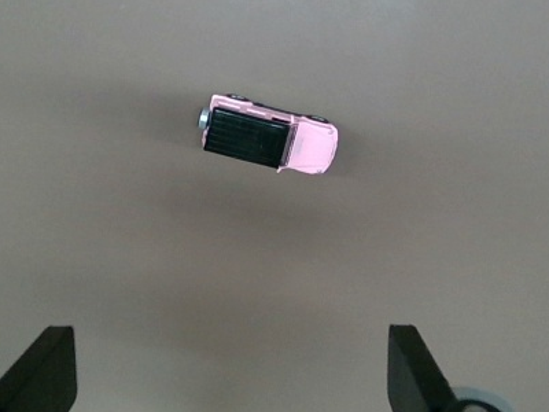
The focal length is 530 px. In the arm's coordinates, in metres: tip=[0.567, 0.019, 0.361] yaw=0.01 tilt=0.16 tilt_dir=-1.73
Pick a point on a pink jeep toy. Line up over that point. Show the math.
Pink jeep toy: at (244, 129)
Spot straight below the gripper: (264, 115)
Gap right in the image ≈ -0.017 m
Gap up in the image ≈ -0.011 m
Image right, in the arm's axes = (cos(yaw), sin(yaw)) = (cos(0.01), sin(0.01)) = (1.000, 0.010)
Image up, in the arm's axes = (-sin(yaw), cos(yaw)) = (-0.010, 1.000)
Move = gap right × image right + gap up × image up = -0.017 × (1.000, 0.010) + (-0.011) × (-0.010, 1.000) = (-0.017, -0.011) m
Goal = tip + move = (0.567, 0.019) + (-0.017, -0.011) = (0.550, 0.008) m
Distance to move = √((-0.017)² + (-0.011)²) = 0.02025 m
Lined up before moving (within 0.02 m)? 0.02025 ≥ 0.02, so no
